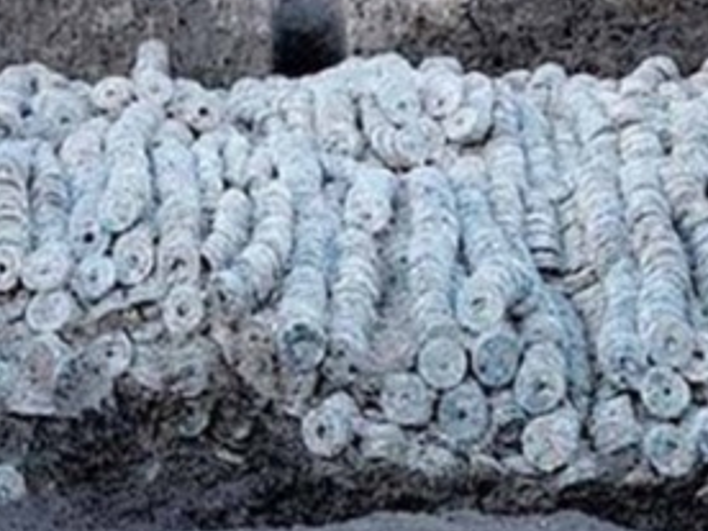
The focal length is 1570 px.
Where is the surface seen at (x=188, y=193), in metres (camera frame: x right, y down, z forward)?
(-0.39, -0.17, 3.66)

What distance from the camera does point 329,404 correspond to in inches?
132

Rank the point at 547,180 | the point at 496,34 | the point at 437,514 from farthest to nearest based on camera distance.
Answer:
the point at 496,34 → the point at 547,180 → the point at 437,514

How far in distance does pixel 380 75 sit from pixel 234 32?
2.48 ft

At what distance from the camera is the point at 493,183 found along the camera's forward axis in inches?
150

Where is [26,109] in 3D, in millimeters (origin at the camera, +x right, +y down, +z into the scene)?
(-855, -409, 4068)

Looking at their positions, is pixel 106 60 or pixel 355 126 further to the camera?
pixel 106 60

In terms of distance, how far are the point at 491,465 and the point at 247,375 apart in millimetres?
549

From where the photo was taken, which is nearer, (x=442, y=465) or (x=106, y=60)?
(x=442, y=465)

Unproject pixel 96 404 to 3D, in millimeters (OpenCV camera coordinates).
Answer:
(-555, 297, 3391)

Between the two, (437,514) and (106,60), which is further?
(106,60)

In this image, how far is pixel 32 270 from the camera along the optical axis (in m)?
3.50

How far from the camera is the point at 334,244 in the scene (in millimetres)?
3605

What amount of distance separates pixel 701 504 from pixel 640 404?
240 millimetres

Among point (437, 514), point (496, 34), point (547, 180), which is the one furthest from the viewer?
point (496, 34)

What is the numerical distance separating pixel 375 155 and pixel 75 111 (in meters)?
0.80

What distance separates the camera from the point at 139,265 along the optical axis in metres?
3.50

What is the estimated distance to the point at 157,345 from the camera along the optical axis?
11.3ft

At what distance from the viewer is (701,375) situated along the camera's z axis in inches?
134

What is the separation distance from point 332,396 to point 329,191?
2.01 feet

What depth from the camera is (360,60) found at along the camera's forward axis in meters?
4.45

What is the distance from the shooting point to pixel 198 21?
4725 mm

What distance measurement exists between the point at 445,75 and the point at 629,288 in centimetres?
87
